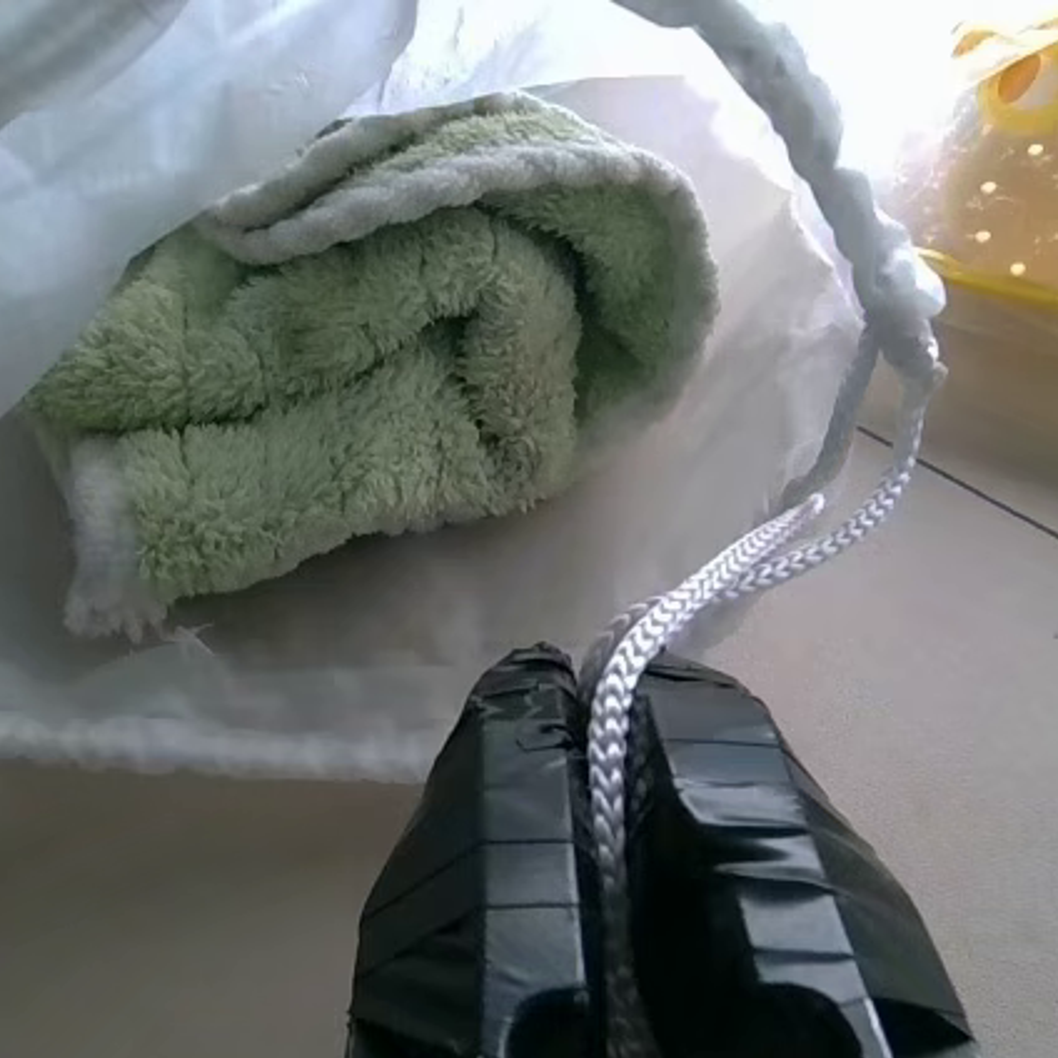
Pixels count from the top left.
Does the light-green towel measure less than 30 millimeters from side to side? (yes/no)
No

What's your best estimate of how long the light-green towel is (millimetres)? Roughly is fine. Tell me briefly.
Roughly 106 millimeters at its longest.

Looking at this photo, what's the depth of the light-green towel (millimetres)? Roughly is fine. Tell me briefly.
Roughly 151 millimeters.

